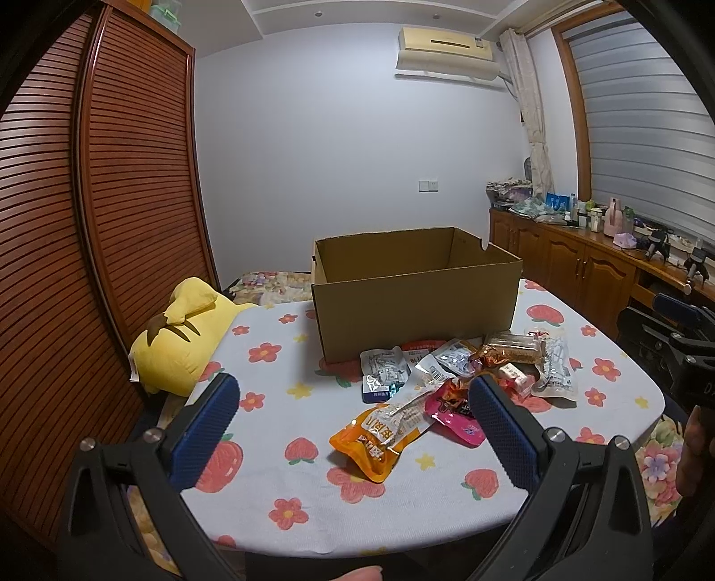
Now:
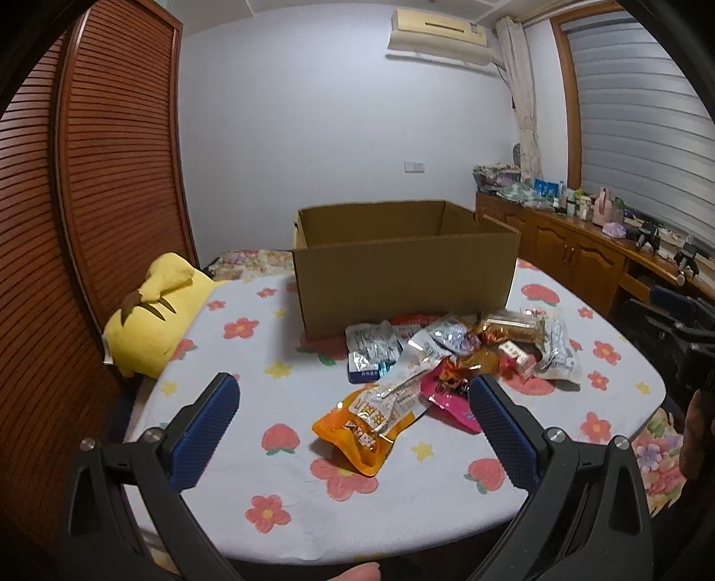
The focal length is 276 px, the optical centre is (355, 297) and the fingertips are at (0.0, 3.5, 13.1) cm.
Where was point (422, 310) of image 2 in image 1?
[430, 336]
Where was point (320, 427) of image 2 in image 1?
[336, 441]
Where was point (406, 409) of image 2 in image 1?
[412, 425]
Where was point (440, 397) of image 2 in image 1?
[442, 415]
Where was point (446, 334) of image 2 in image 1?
[451, 358]
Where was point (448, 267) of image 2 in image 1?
[454, 296]
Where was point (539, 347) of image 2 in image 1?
[538, 367]
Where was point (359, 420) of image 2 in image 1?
[370, 434]
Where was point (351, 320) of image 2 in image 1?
[366, 345]
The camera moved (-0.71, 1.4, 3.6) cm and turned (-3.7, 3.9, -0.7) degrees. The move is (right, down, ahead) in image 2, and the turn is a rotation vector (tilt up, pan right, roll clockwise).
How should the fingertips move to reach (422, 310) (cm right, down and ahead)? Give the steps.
Same point in image 1: (430, 336)
Lens distortion: too large to triangulate
Depth by eye ≈ 35.3 cm
Right of the camera = (x - centre x) * depth / focal length = (422 - 355) * 35.3 / 276 = 8.6 cm
Down from the camera = (y - centre y) * depth / focal length = (310 - 297) * 35.3 / 276 = 1.7 cm
From the fingertips = (right, down, depth) - fingertips = (8.6, 1.7, 35.3) - (0.0, 3.5, 13.1) = (8.6, -1.8, 22.2) cm
If I closed now, would that point be between the fingertips? no
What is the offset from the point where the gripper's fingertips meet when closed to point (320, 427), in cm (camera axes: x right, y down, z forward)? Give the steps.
Same point in image 1: (336, 441)
Lens distortion: too large to triangulate
Depth by eye ≈ 20.8 cm
Right of the camera ≈ -2.9 cm
Down from the camera ≈ 10.8 cm
From the fingertips = (right, down, depth) - fingertips = (-2.9, 10.8, 20.8) - (0.0, 3.5, 13.1) = (-2.9, 7.3, 7.7) cm
If I closed now, would that point be between the fingertips? no
